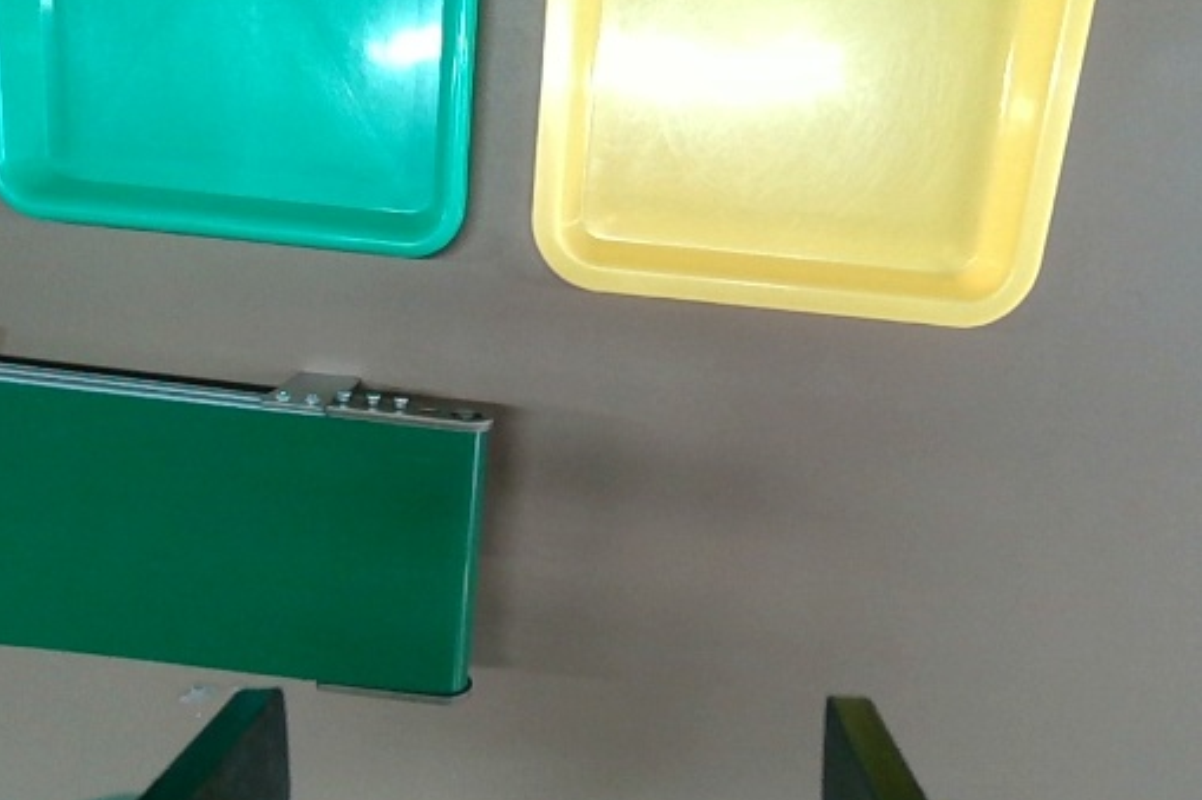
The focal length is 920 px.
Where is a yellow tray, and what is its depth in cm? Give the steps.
Position in the image: (820, 17)
Edge pixels: (545, 37), (1078, 73)
Apparent size = sqrt((1078 - 545)^2 + (73 - 37)^2) = 534 px
Real size: about 26.5 cm
Depth = focal length * real size / apparent size = 920 * 26.5 / 534 = 45.7 cm
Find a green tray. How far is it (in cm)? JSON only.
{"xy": [227, 5], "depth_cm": 47.4}
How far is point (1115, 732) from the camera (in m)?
0.573
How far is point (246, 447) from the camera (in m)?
0.460
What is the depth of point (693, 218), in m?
0.497
